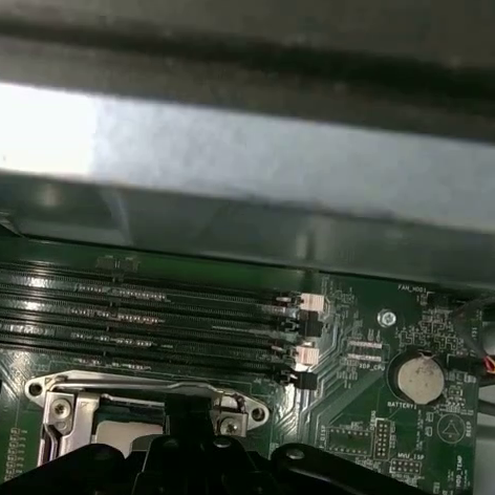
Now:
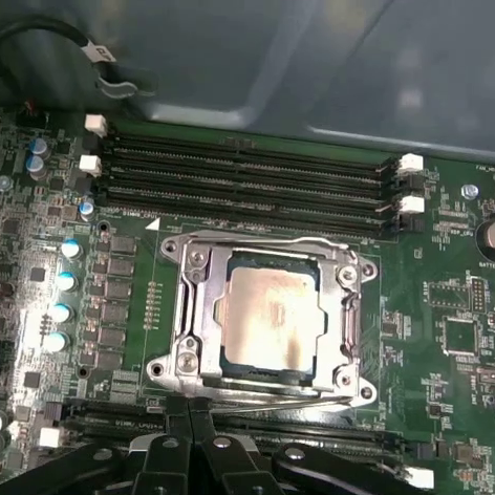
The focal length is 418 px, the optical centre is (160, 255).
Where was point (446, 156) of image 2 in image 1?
[363, 275]
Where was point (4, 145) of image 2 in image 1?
out of view
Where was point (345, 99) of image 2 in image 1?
[222, 245]
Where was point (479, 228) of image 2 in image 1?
[393, 361]
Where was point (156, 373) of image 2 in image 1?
out of view
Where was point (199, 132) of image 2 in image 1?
[73, 250]
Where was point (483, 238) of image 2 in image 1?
[393, 378]
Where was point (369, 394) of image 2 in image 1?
out of view
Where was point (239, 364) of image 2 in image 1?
out of view
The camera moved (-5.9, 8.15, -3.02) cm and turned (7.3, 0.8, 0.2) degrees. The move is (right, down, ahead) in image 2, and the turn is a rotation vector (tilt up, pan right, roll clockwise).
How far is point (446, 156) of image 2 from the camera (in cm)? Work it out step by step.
Same point in image 1: (363, 275)
Lens distortion: small
With the camera's turn undone = (363, 275) rotated by (-7.3, -0.8, -0.2) degrees = (359, 328)
Disparity in y = 328 - 156 = 172 px
Pixels from centre = 328 - 255 = 73 px
Depth = (focal length * move down - pixels from centre * move ahead) / disparity = (418 * 8.15 - 73 * (-3.02)) / 172 = (3406.7 - (-220.46)) / 172 = 3627.16 / 172 = 21.1 cm
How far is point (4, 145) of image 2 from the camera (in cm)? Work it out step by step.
Same point in image 1: out of view, so can't triangulate
Estimated depth: about 20.1 cm
